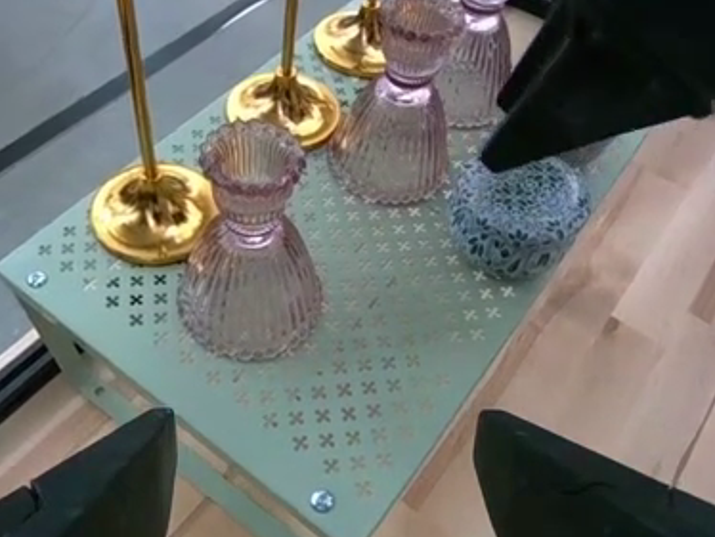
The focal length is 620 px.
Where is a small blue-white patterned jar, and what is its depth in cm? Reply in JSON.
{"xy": [520, 209], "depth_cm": 28.4}
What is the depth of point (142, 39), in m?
2.000
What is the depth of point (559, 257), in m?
0.318
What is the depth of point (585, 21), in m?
0.193
